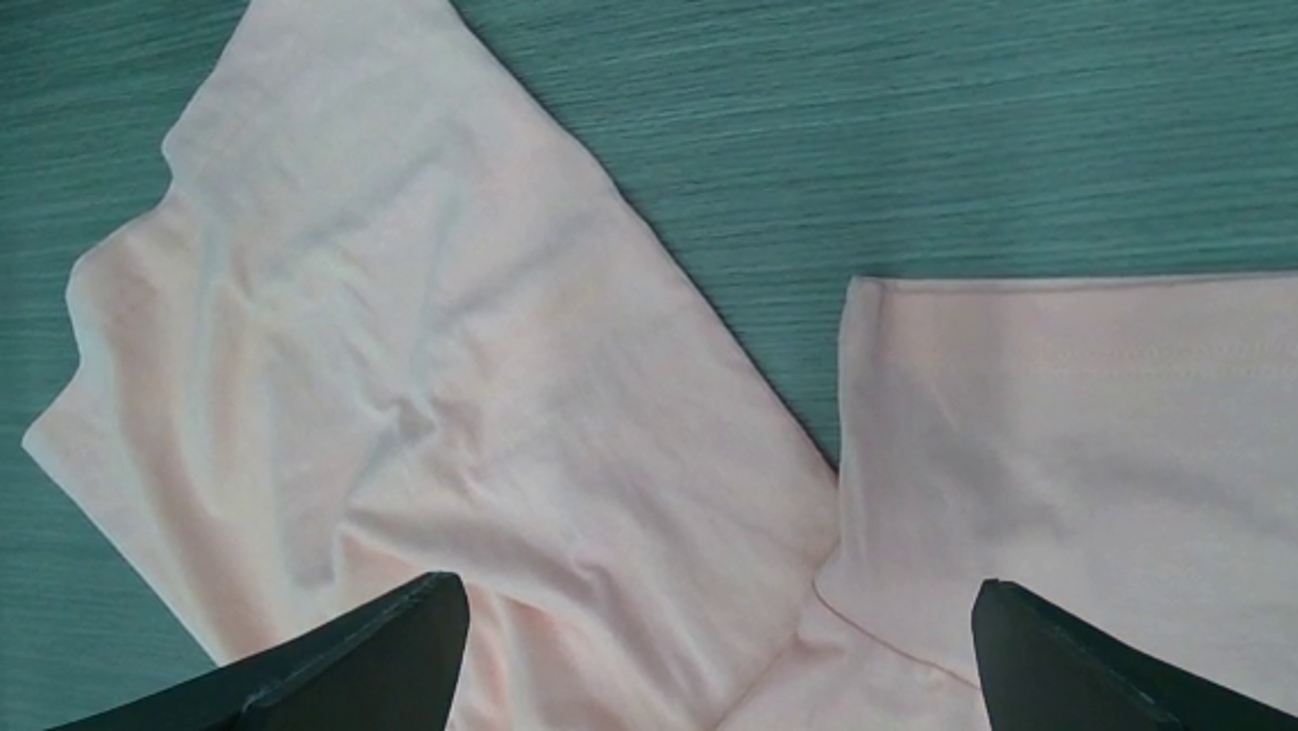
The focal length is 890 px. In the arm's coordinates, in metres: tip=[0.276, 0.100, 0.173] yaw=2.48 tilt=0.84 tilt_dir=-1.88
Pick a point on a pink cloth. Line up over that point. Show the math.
Pink cloth: pixel (391, 348)
Where the gripper would land: (889, 497)
Offset right in the picture ≈ -0.200 m
Offset up in the picture ≈ 0.051 m
Picture right, in the arm's axes = (cos(yaw), sin(yaw)) = (cos(2.48), sin(2.48)) = (-0.789, 0.614)
Picture up, in the arm's axes = (-sin(yaw), cos(yaw)) = (-0.614, -0.789)
Move = offset right × picture right + offset up × picture up = -0.200 × (-0.789, 0.614) + 0.051 × (-0.614, -0.789) = (0.126, -0.163) m
Target = tip + move = (0.276, 0.100) + (0.126, -0.163) = (0.402, -0.063) m
Distance to move = √(0.126² + (-0.163)²) = 0.206 m
Lined up before moving (within 0.02 m)? 0.206 ≥ 0.02, so no
